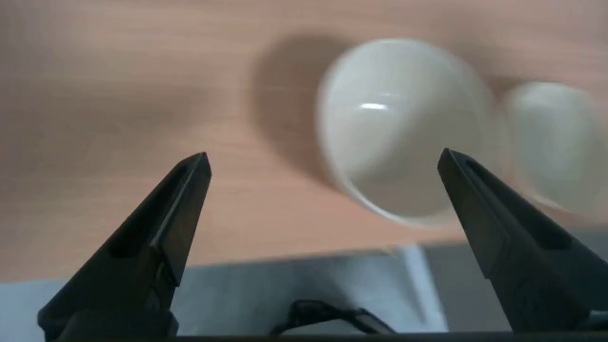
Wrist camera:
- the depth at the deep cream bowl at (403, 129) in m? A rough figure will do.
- 0.30 metres
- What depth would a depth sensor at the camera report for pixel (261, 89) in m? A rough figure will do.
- 0.30 metres
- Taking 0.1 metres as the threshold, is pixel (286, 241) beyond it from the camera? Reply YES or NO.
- YES
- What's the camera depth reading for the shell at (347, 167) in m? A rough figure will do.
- I can't find the shell in this picture.
